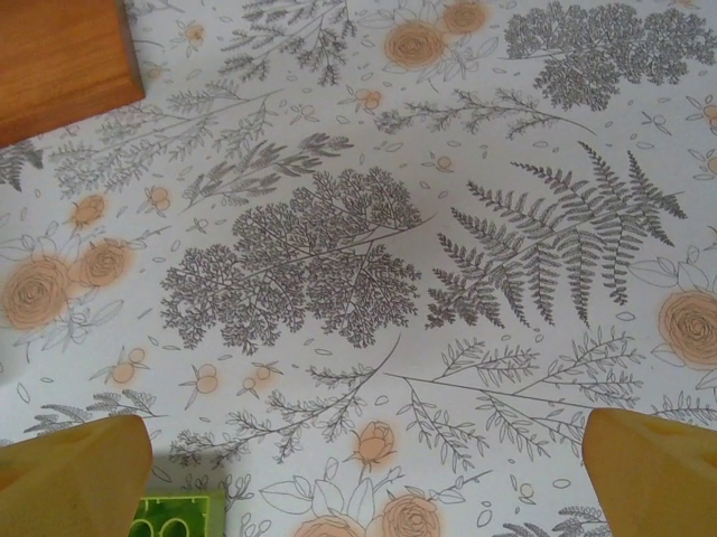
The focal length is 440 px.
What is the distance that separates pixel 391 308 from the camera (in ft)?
0.774

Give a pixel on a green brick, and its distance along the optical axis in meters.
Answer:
(177, 517), 0.190 meters

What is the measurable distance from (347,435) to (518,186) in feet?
0.550

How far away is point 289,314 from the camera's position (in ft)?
0.783

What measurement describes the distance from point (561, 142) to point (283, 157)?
0.169 metres

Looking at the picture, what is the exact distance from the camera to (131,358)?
0.237 meters

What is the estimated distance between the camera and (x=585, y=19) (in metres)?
0.289

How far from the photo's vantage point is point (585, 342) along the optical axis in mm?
223

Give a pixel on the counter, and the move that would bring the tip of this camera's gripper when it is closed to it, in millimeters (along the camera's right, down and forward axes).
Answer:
(336, 168), offset (-16, -96, 173)

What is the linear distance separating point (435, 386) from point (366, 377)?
3.5cm

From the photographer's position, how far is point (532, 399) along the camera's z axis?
216mm

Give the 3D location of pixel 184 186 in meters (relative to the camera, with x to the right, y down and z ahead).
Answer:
(-0.110, -0.051, 0.270)

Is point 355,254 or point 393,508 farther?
point 355,254

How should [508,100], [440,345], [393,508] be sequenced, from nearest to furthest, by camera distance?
1. [393,508]
2. [440,345]
3. [508,100]

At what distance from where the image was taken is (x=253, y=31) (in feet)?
1.004

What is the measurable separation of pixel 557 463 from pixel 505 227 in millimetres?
123

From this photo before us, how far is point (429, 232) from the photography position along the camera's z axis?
0.815ft

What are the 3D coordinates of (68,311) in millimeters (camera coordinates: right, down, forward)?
(-168, 25, 248)
